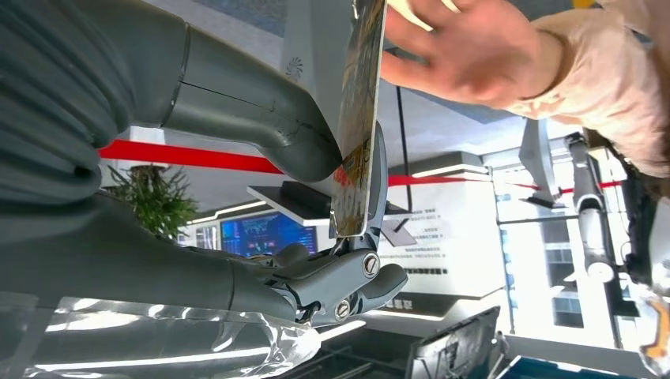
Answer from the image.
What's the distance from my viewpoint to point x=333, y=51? I'd say 1.21 m.
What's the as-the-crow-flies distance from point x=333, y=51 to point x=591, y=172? 1.29 m
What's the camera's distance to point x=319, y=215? The camera is 0.97 m from point x=319, y=215.
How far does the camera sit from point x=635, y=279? Its depth is about 1.39 m.
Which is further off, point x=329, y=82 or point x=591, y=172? I think point x=591, y=172.
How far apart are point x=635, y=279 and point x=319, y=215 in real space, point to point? Straight line: 1.39 m.
